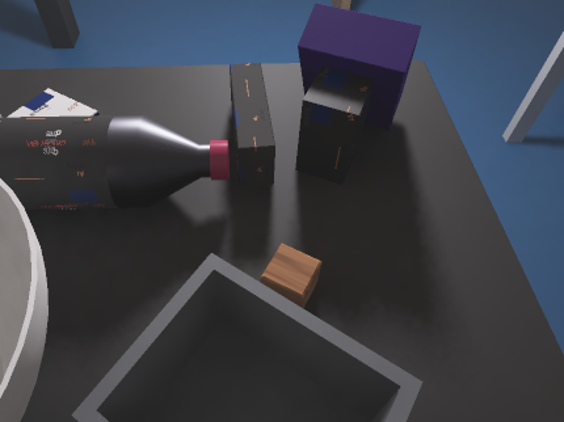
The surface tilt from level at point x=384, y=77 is 65 degrees.
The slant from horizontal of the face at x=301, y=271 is 0 degrees.
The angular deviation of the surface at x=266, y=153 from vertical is 1 degree.
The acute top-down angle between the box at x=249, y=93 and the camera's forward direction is 11 degrees.
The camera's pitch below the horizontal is 53 degrees.
